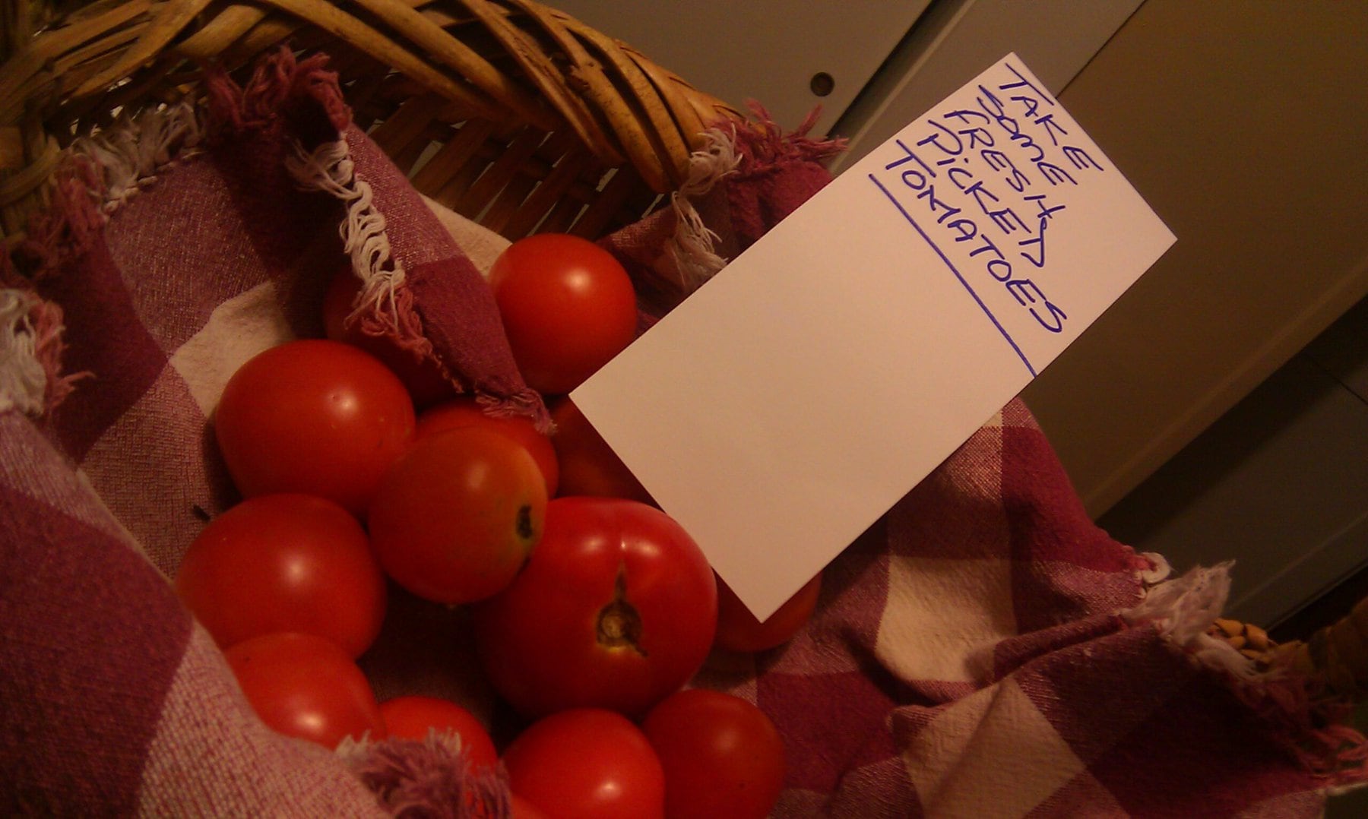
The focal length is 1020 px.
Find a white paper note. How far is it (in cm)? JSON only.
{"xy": [875, 330], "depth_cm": 32.8}
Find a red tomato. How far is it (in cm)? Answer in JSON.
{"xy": [601, 613], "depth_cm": 28.6}
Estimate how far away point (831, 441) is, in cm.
32.3
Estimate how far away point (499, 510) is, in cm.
26.1
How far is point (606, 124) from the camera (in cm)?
35.0
